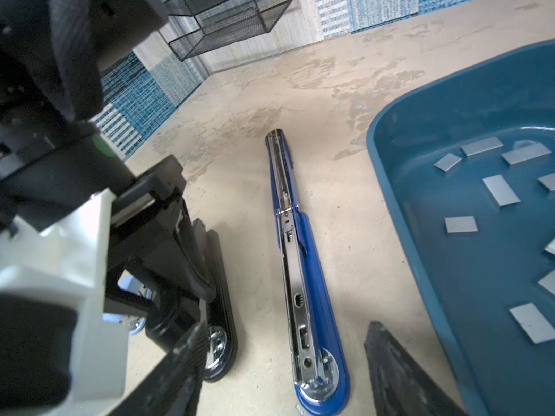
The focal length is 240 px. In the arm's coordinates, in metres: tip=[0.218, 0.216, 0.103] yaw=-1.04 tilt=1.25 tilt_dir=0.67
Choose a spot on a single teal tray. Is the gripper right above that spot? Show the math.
Single teal tray: pixel (552, 89)
Going straight down, the gripper lands at: (335, 375)
Offset right in the image ≈ 0.198 m
Offset up in the image ≈ 0.150 m
Image right, in the arm's axes = (cos(yaw), sin(yaw)) = (cos(-1.04), sin(-1.04)) = (0.506, -0.862)
Image up, in the arm's axes = (-sin(yaw), cos(yaw)) = (0.862, 0.506)
Move = offset right · image right + offset up · image up = 0.198 · (0.506, -0.862) + 0.150 · (0.862, 0.506) = (0.229, -0.095) m
New position = tip + move = (0.218, 0.216) + (0.229, -0.095) = (0.447, 0.121) m
Length of the move = √(0.229² + (-0.095)²) = 0.248 m
Lined up (within 0.02 m)? 0.248 ≥ 0.02, so no
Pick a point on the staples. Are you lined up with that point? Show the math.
Staples: pixel (500, 190)
Going straight down, the gripper lands at: (335, 375)
Offset right in the image ≈ 0.143 m
Offset up in the image ≈ 0.100 m
Image right, in the arm's axes = (cos(yaw), sin(yaw)) = (cos(-1.04), sin(-1.04)) = (0.506, -0.862)
Image up, in the arm's axes = (-sin(yaw), cos(yaw)) = (0.862, 0.506)
Move = offset right · image right + offset up · image up = 0.143 · (0.506, -0.862) + 0.100 · (0.862, 0.506) = (0.159, -0.073) m
New position = tip + move = (0.218, 0.216) + (0.159, -0.073) = (0.377, 0.143) m
Length of the move = √(0.159² + (-0.073)²) = 0.175 m
Lined up (within 0.02 m)? 0.175 ≥ 0.02, so no
